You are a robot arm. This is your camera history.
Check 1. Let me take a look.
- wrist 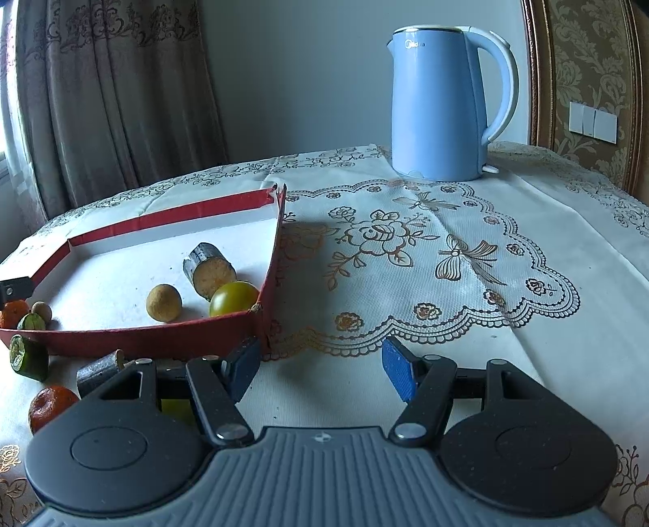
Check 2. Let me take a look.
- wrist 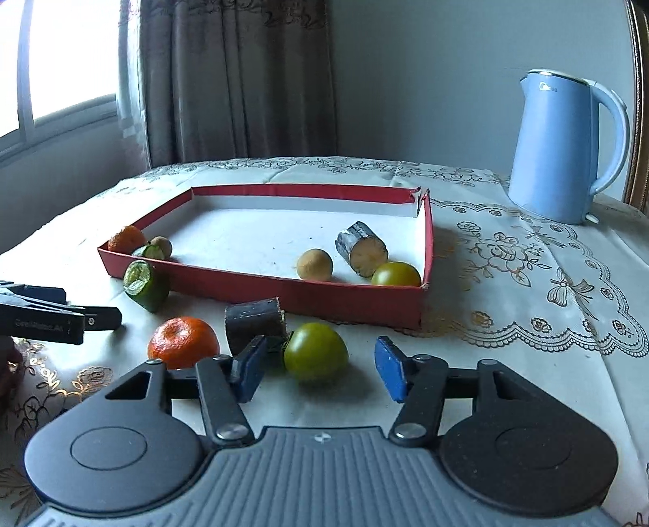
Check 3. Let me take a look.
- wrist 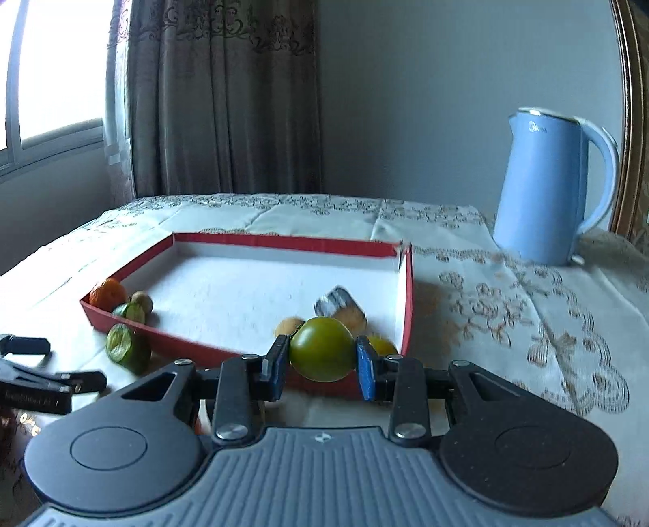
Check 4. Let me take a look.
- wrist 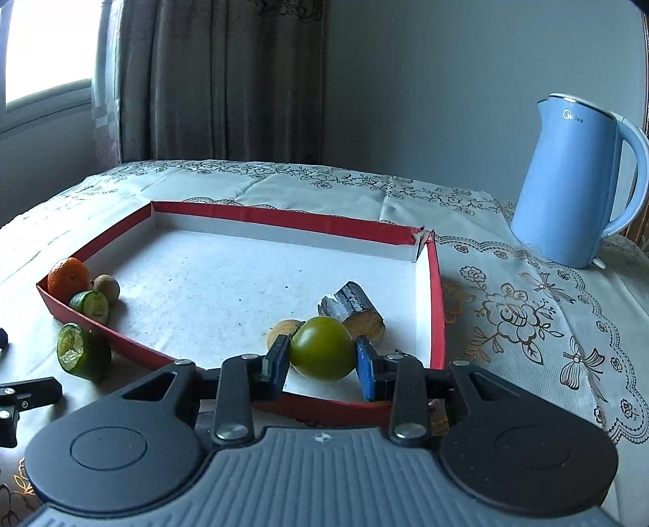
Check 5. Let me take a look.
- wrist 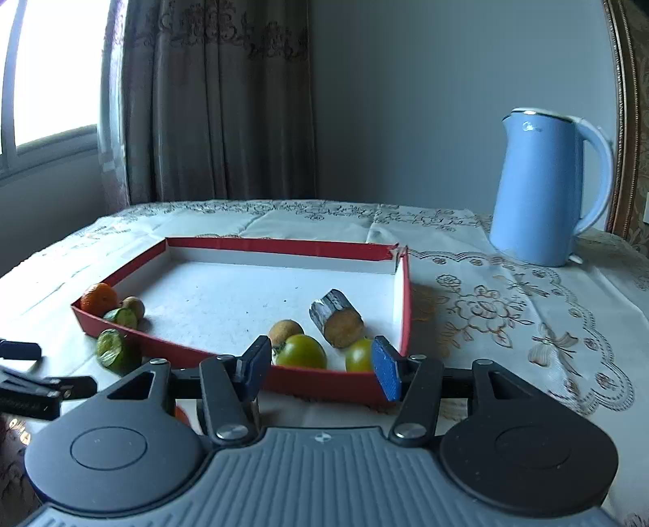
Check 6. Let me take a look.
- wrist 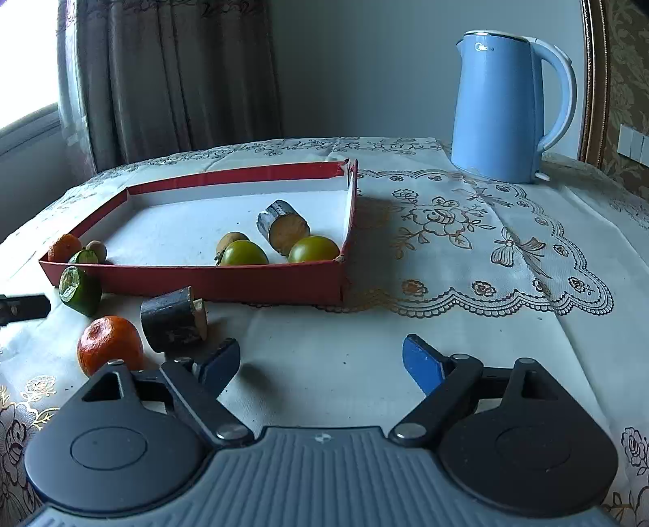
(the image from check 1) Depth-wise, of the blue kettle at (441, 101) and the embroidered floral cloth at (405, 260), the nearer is the embroidered floral cloth.
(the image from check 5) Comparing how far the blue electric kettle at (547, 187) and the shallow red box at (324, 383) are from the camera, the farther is the blue electric kettle.
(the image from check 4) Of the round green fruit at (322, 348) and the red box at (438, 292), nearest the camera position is the round green fruit.
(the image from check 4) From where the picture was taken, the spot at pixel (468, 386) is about 72 millimeters away.
